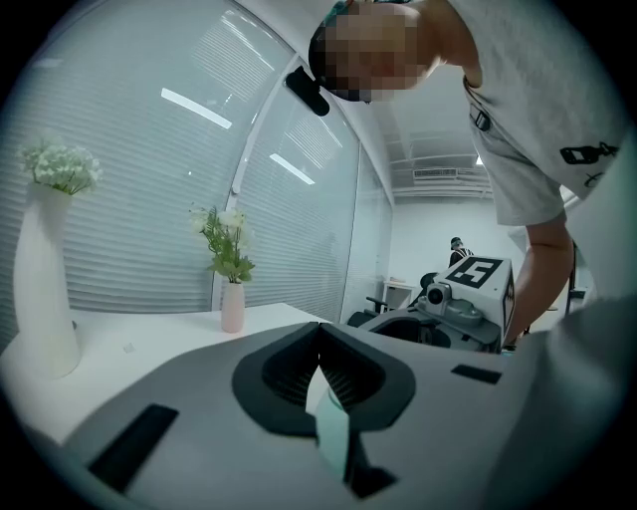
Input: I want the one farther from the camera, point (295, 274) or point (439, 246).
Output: point (439, 246)
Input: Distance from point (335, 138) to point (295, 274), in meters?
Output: 1.14
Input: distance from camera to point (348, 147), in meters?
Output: 1.26
